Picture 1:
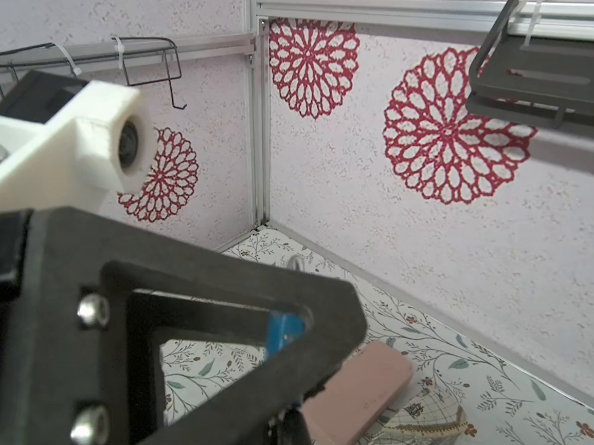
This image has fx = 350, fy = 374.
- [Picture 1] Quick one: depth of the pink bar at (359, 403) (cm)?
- The camera is 42.9 cm from the pink bar at (359, 403).
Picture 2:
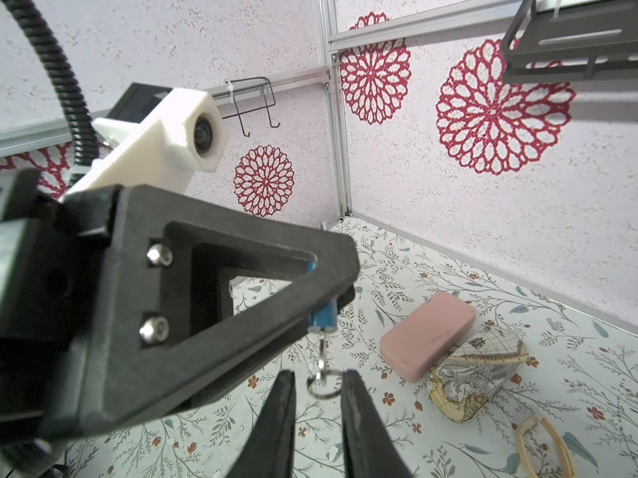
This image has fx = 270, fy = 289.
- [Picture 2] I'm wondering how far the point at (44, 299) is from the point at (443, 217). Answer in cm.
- About 66.4 cm, straight-line.
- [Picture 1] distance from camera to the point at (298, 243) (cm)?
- I'd estimate 75.7 cm.
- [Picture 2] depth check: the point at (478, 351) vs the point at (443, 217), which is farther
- The point at (443, 217).
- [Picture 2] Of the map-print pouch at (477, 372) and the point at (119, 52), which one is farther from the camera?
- The point at (119, 52) is farther.
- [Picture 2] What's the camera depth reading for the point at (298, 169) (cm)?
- 73.0 cm or so.
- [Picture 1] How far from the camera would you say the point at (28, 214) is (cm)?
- Approximately 7.0 cm.
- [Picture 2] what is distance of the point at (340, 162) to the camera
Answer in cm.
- Maybe 78.9 cm.
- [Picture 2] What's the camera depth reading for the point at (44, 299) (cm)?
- Maybe 6.7 cm.
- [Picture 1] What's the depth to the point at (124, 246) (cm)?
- Roughly 7.6 cm from the viewpoint.
